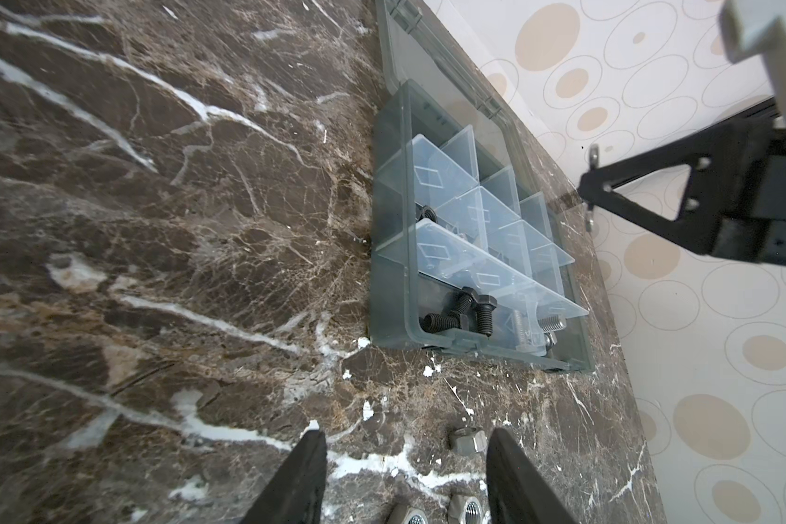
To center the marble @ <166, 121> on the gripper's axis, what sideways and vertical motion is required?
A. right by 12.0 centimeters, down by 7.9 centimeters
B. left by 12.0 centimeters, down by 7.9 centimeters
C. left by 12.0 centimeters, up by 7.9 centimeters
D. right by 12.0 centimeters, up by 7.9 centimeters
C.
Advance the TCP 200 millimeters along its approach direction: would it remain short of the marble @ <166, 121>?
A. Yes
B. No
B.
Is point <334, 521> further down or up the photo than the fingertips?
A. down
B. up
A.
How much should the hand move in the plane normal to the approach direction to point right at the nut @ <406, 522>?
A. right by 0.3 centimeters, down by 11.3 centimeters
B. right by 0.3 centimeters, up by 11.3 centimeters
A.
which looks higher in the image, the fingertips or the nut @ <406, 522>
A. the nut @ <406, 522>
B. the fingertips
B.
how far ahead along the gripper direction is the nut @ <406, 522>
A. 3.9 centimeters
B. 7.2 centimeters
A.
